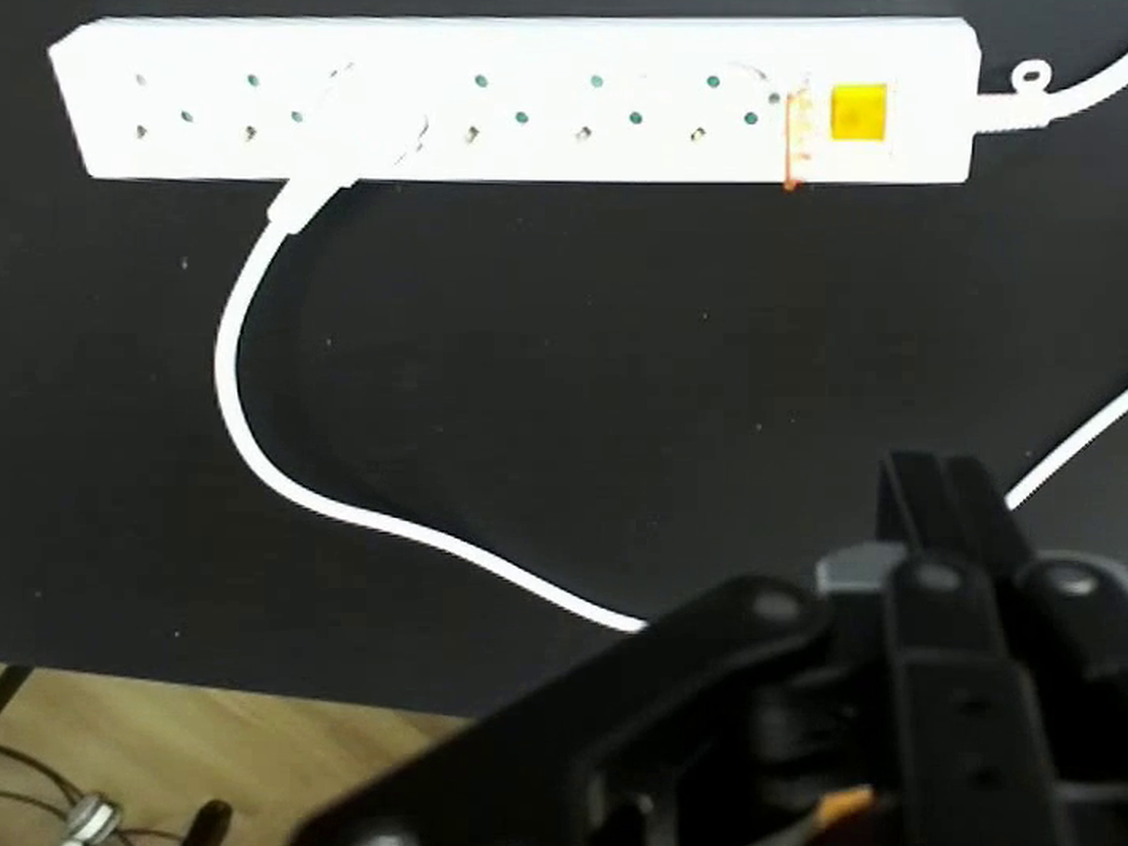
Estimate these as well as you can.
Let's figure out how wide the long white power strip @ (536, 99) is. Around 5.7cm, I'd say.
Need the long white power strip @ (536, 99)'s length. around 32.5cm
What's the depth to the long white power strip @ (536, 99)? The camera is 42.3cm from the long white power strip @ (536, 99).
